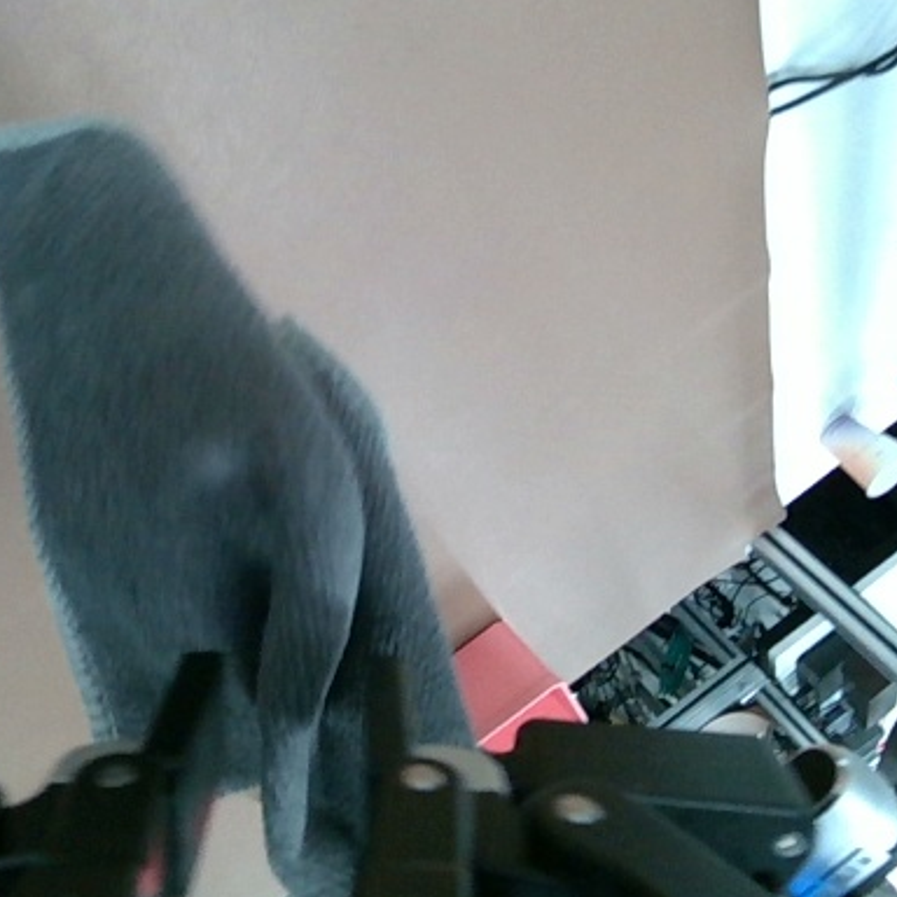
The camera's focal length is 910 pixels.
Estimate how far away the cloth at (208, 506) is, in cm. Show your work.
Actual span ≈ 7.0 cm
Edges: (41, 558), (387, 452)
Apparent span = √((387 - 41)² + (558 - 452)²) = 362 px
Depth = focal length × actual span / apparent span = 910 × 7.0 / 362 = 17.6 cm
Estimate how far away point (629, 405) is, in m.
0.845
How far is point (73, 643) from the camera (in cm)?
17.6
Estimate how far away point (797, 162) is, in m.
0.750
